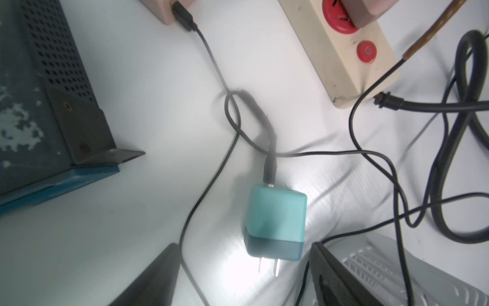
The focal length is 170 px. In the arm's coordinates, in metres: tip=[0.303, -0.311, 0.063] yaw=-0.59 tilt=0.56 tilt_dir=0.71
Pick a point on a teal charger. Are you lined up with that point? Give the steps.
Teal charger: pixel (275, 218)
Spot straight below the gripper: (234, 221)
Gap right in the image ~ 0.027 m
Gap up in the image ~ 0.008 m
Image right, in the arm's axes = (cos(yaw), sin(yaw)) = (cos(-0.59), sin(-0.59)) = (0.831, -0.556)
Image up, in the arm's axes = (-sin(yaw), cos(yaw)) = (0.556, 0.831)
Move = gap right * image right + gap up * image up = 0.027 * (0.831, -0.556) + 0.008 * (0.556, 0.831) = (0.027, -0.008) m
Goal = tip + move = (0.303, -0.311) + (0.027, -0.008) = (0.330, -0.319) m
Distance to move = sqrt(0.027**2 + (-0.008)**2) = 0.028 m
Lined up (within 0.02 m)? 0.028 >= 0.02, so no
